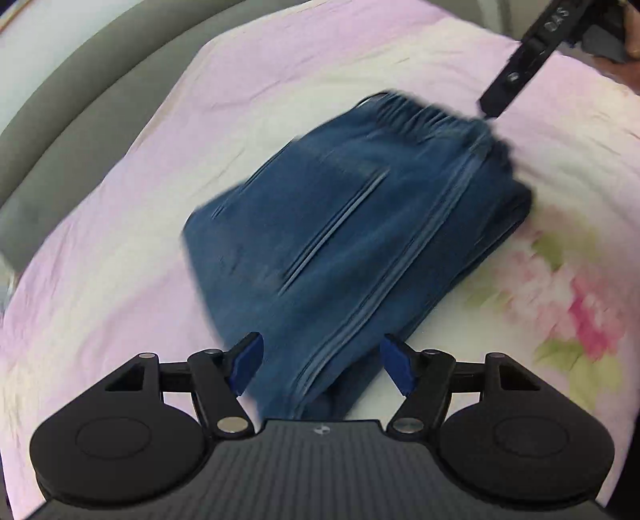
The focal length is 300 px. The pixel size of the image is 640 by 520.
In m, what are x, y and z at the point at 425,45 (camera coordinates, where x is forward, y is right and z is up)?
(0.464, 0.214, 0.460)

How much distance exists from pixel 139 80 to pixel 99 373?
91.2 cm

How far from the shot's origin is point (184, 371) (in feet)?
0.278

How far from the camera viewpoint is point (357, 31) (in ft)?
1.845

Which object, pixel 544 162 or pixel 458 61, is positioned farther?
pixel 458 61

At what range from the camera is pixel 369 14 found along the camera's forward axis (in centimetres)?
58.3

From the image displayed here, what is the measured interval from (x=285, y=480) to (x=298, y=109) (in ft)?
1.603

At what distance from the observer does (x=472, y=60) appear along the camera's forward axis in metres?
0.379

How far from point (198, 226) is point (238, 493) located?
0.895 ft

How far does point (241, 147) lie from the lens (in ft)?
1.385

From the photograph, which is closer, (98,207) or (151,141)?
(98,207)

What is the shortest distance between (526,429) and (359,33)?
790mm

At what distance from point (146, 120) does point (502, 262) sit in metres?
0.989

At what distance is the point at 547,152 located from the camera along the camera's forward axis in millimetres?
253

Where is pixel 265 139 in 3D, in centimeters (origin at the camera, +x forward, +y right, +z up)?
(41.2, -8.5, 19.1)

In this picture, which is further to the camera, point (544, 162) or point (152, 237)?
point (152, 237)

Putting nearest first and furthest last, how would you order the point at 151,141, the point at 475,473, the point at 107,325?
the point at 475,473 < the point at 107,325 < the point at 151,141

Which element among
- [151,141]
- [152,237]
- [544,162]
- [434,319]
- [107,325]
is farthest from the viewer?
[151,141]

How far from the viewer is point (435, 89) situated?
36.7cm

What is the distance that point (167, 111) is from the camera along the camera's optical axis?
67.7 cm

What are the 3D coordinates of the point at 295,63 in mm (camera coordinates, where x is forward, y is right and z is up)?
(557, -61, 457)

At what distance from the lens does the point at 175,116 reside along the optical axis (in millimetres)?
633
